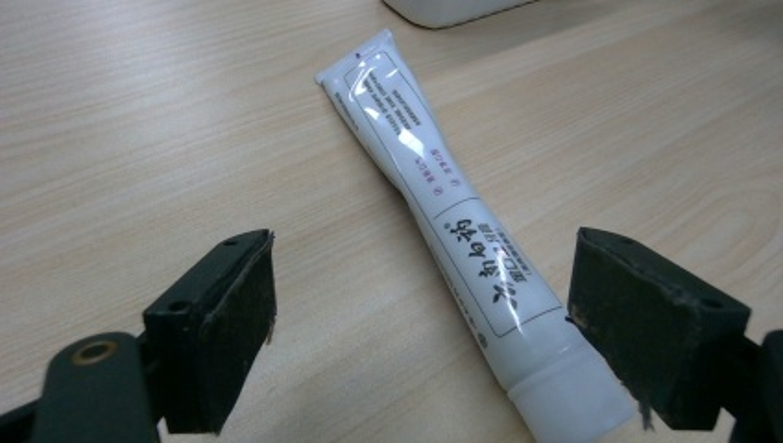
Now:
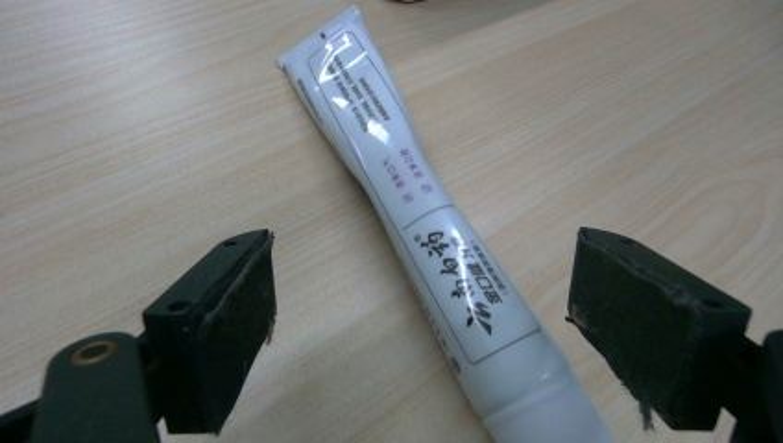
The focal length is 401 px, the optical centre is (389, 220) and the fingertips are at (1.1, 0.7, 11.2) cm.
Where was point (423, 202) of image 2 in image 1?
[452, 194]
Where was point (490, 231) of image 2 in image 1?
[514, 228]
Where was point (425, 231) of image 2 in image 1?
[454, 219]
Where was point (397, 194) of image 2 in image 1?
[428, 188]
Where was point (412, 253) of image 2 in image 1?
[442, 239]
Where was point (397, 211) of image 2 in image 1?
[428, 202]
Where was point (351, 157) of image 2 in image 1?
[385, 157]
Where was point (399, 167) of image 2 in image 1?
[430, 164]
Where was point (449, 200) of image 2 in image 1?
[476, 193]
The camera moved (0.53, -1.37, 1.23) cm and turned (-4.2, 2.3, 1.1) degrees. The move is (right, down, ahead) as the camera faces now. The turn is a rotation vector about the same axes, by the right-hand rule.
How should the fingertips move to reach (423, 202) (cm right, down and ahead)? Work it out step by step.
Same point in image 1: (452, 194)
Lens distortion: small
With the camera's turn undone = (452, 194) rotated by (4.2, -2.3, -1.1) degrees = (435, 163)
Disparity in y = 163 - 202 = -39 px
Pixels from centre = 163 - 220 = -57 px
Depth = (focal length * move down - pixels from centre * move ahead) / disparity = (401 * (-1.37) - (-57) * 1.23) / (-39) = (-549.37 - (-70.11)) / (-39) = -479.26 / (-39) = 12.3 cm
Right of the camera = (x - centre x) * depth / focal length = (423 - 389) * 12.3 / 401 = 1.0 cm
Down from the camera = (y - centre y) * depth / focal length = (202 - 220) * 12.3 / 401 = -0.6 cm
From the fingertips = (right, down, depth) - fingertips = (1.0, -0.6, 12.3) - (1.1, 0.7, 11.2) = (-0.1, -1.3, 1.1) cm
Would the fingertips close on that exact spot? maybe
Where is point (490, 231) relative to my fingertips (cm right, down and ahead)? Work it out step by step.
Same point in image 1: (514, 228)
Lens distortion: small
With the camera's turn undone = (514, 228) rotated by (4.2, -2.3, -1.1) degrees = (497, 196)
Disparity in y = 196 - 231 = -35 px
Pixels from centre = 196 - 220 = -24 px
Depth = (focal length * move down - pixels from centre * move ahead) / disparity = (401 * (-1.37) - (-24) * 1.23) / (-35) = (-549.37 - (-29.52)) / (-35) = -519.85 / (-35) = 14.9 cm
Right of the camera = (x - centre x) * depth / focal length = (490 - 389) * 14.9 / 401 = 3.8 cm
Down from the camera = (y - centre y) * depth / focal length = (231 - 220) * 14.9 / 401 = 0.4 cm
From the fingertips = (right, down, depth) - fingertips = (3.8, 0.4, 14.9) - (1.1, 0.7, 11.2) = (2.7, -0.3, 3.7) cm
Would the fingertips close on that exact spot? no
